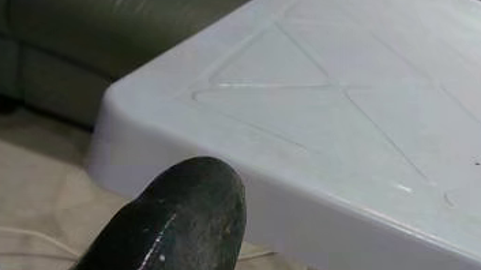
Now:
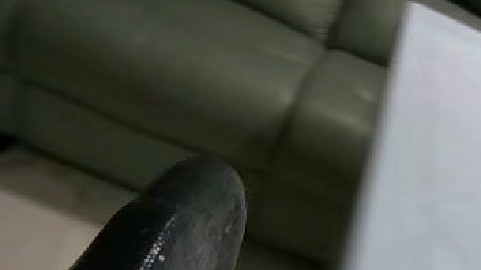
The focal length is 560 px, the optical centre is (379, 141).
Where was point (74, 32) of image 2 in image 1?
out of view
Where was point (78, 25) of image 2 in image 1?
out of view
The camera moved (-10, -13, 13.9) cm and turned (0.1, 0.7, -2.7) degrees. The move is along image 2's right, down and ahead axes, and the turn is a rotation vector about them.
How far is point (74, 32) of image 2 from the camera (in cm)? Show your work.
Match in image 1: out of view, so can't triangulate
Estimated depth ≈ 97.9 cm
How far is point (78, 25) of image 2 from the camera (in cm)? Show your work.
Match in image 1: out of view, so can't triangulate
Estimated depth ≈ 98.2 cm
